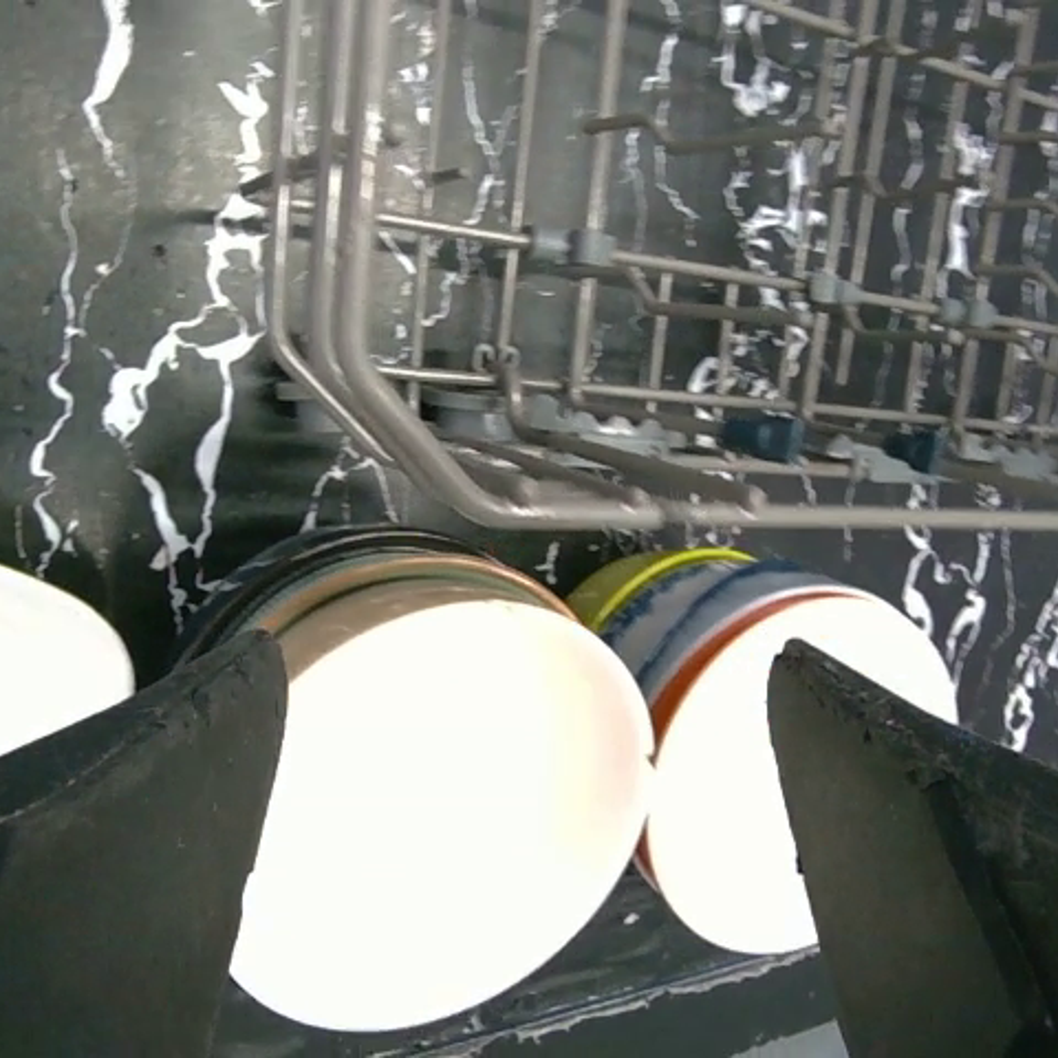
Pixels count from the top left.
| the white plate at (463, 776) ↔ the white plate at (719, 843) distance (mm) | 100 |
